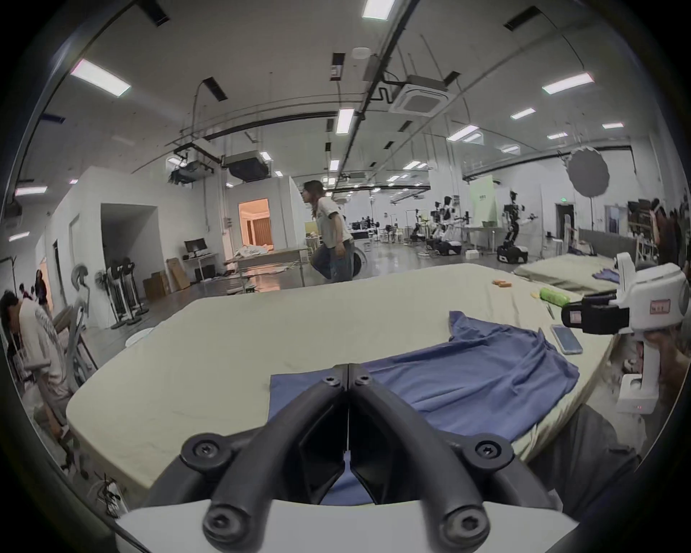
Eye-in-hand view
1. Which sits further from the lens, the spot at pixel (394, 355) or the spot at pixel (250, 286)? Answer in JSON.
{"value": "spot at pixel (250, 286)"}
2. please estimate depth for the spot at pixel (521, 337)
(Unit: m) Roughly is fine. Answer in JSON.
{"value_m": 0.4}
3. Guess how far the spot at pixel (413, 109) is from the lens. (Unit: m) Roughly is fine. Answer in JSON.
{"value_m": 3.1}
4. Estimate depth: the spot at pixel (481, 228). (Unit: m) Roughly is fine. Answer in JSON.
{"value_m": 4.5}
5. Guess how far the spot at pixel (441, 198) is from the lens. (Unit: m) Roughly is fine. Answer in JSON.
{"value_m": 6.6}
